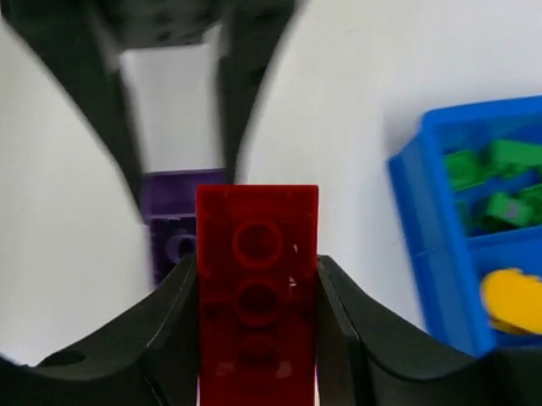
**Depth reading at pixel (375,364)?
1: 3 inches
2: 5 inches**
1

**Seen from the camera, which is farther off, pixel (316,74) or pixel (287,220)?
1: pixel (316,74)
2: pixel (287,220)**
1

**Taking depth into account, what's the distance between pixel (375,364) and pixel (287,220)?
1: 4 inches
2: 9 inches
3: 2 inches**
3

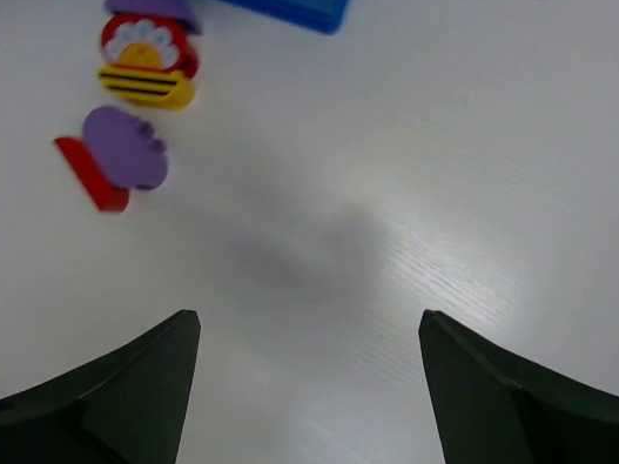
**Depth reading at pixel (69,13)?
1: 21 inches
2: 30 inches
3: 15 inches**
3

**Seen from the camera, which is farther off, pixel (601,223) or pixel (527,410)?
1: pixel (601,223)
2: pixel (527,410)**
1

**Taking depth into account, what's the distance between pixel (510,54) and pixel (206,361)?
1: 36 inches
2: 13 inches
3: 26 inches
4: 18 inches**
2

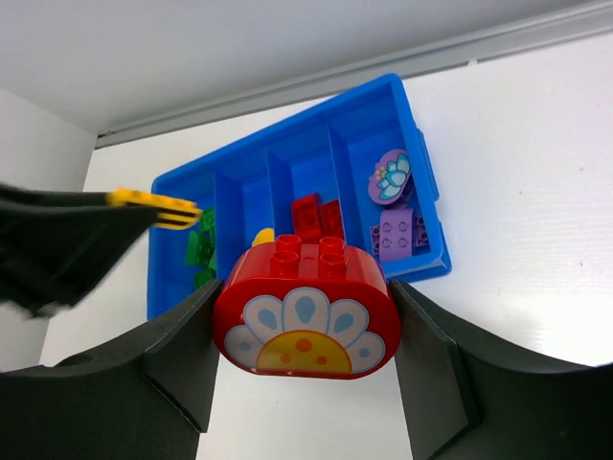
**Depth reading at pixel (238,201)?
1: 20 inches
2: 48 inches
3: 31 inches**
1

**Seen from the camera, which is farther off, pixel (559,428) or pixel (213,243)?
1: pixel (559,428)
2: pixel (213,243)**
2

**Taking depth into account, what's the distance between pixel (442,351) and pixel (147,18)?
1: 23 inches
2: 11 inches
3: 5 inches**
1

